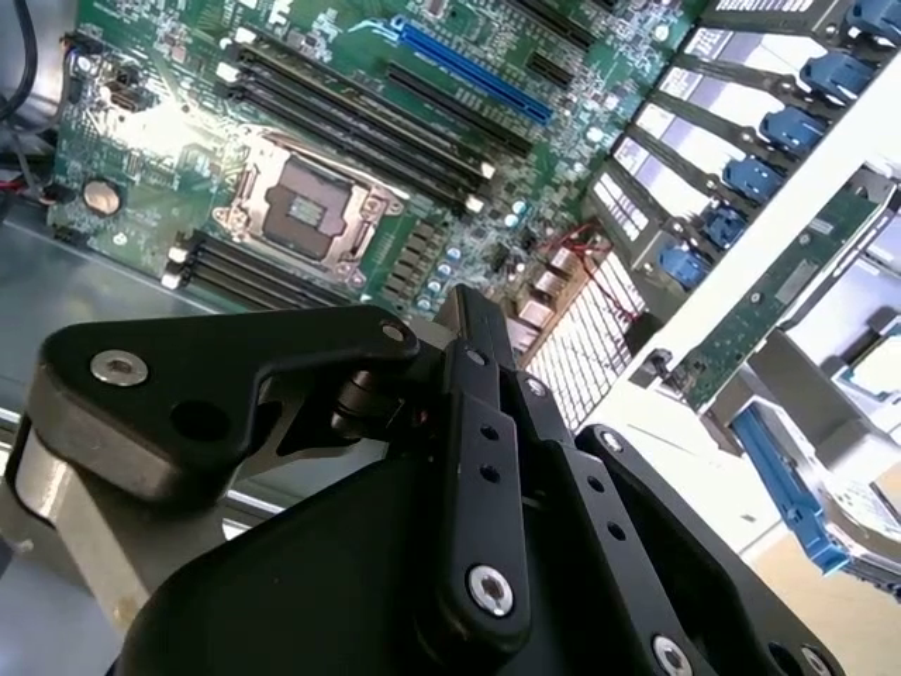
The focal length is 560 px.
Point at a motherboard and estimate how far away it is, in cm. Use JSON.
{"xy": [386, 151], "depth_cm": 31.9}
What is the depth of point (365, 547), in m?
0.069
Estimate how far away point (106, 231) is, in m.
0.348
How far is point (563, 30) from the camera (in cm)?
28.9
